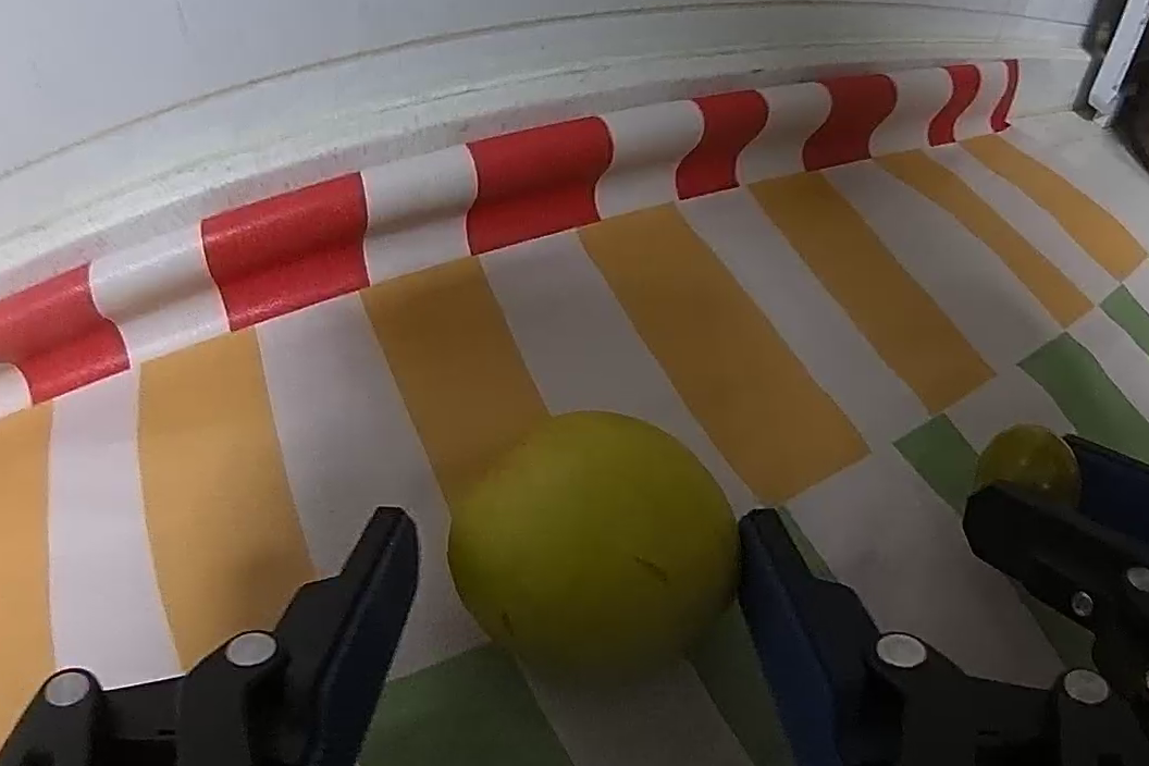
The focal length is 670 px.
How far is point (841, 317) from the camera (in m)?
0.19
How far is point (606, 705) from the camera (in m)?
0.12
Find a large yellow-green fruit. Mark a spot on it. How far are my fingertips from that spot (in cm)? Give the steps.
Where the fingertips would meet: pixel (573, 525), depth: about 13.1 cm
Large yellow-green fruit: pixel (591, 552), depth: about 9.6 cm
Forward = object depth - fingertip depth = 9.6 - 13.1 = -3.5 cm
Right of the fingertips: about 0.3 cm
Down from the fingertips: about -0.5 cm
Distance = sqrt(forward^2 + right^2 + down^2) = sqrt((-3.5)^2 + 0.3^2 + (-0.5)^2) = 3.5 cm
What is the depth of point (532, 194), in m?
0.20
